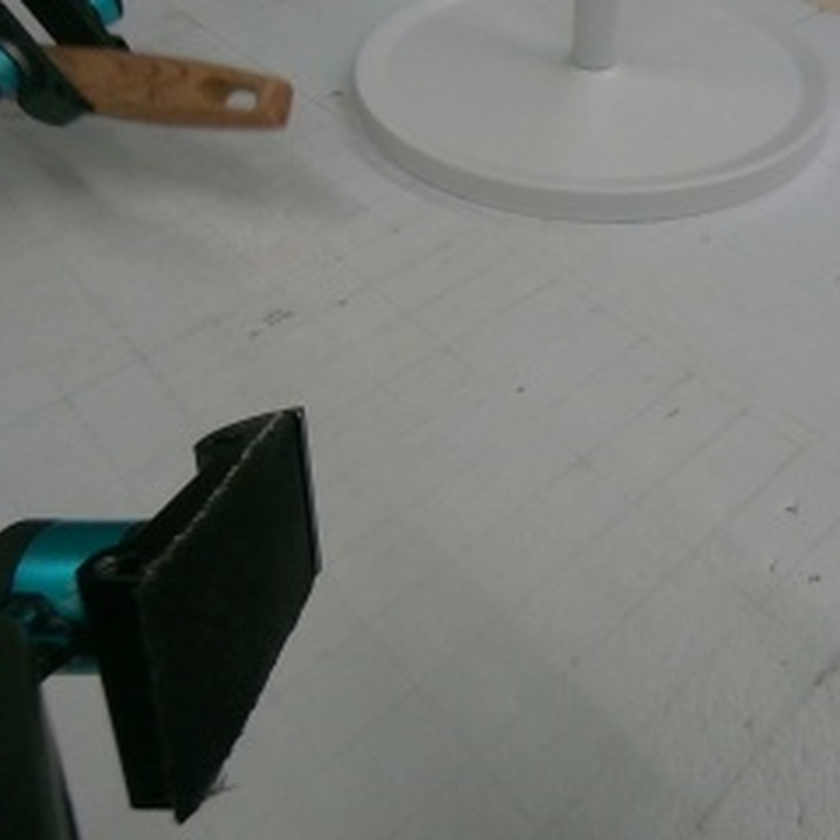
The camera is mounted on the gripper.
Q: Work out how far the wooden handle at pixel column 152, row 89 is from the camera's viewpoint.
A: about 10 inches
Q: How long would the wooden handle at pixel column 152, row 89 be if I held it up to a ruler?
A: about 3 inches
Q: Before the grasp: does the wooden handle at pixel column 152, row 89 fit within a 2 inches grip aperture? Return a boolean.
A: true
